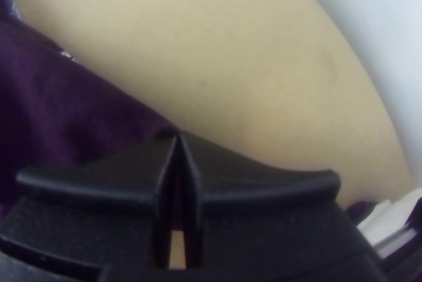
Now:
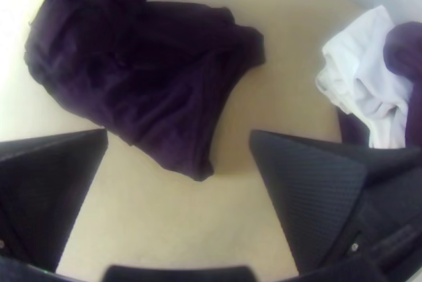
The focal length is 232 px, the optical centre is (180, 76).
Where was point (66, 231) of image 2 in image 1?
on the gripper
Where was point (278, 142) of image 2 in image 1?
on the gripper
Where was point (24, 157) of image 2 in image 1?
on the gripper
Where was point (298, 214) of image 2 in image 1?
on the gripper
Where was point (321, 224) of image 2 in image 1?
on the gripper
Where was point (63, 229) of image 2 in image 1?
on the gripper
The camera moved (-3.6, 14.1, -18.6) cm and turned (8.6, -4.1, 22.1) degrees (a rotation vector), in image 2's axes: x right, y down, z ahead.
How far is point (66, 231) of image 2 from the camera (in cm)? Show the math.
Match in image 1: it moves with the camera, so can't triangulate
Depth ~ 6.3 cm
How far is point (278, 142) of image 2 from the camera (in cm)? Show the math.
Match in image 1: it moves with the camera, so can't triangulate
Depth ~ 8.1 cm
